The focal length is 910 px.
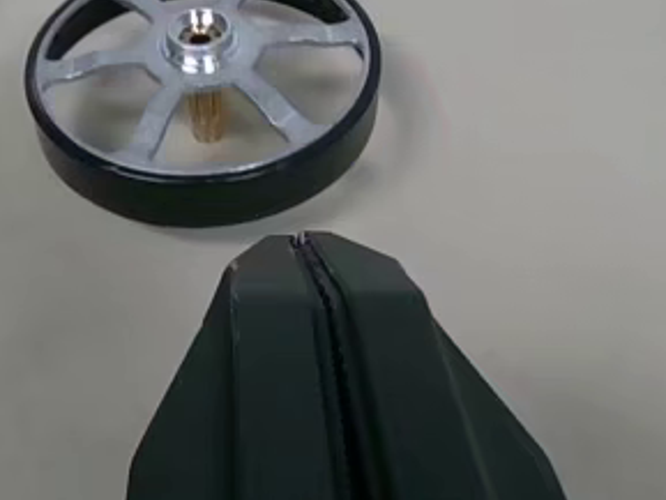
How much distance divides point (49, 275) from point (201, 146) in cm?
5.2

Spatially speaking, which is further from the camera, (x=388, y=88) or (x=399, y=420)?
(x=388, y=88)

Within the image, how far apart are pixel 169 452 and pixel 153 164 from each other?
0.133m

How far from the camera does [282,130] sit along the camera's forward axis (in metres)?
0.197

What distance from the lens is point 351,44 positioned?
0.217m

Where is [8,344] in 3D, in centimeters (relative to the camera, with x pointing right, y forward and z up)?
(-7.0, 19.0, -2.1)

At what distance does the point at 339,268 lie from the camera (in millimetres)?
83

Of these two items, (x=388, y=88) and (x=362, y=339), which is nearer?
(x=362, y=339)

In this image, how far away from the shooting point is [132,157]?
19.1 centimetres

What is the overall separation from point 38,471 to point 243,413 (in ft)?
0.400

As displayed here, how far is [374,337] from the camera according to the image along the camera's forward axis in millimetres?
74

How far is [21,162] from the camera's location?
22.2 centimetres

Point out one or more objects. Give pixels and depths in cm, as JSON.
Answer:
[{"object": "spoked rotor", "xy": [203, 86], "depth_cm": 20.4}]

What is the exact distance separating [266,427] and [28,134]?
0.183m

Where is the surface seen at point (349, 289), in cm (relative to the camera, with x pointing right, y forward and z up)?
(0.1, 7.9, -0.3)

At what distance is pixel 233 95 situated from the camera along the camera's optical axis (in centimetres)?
23.6

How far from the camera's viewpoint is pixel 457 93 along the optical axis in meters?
0.242
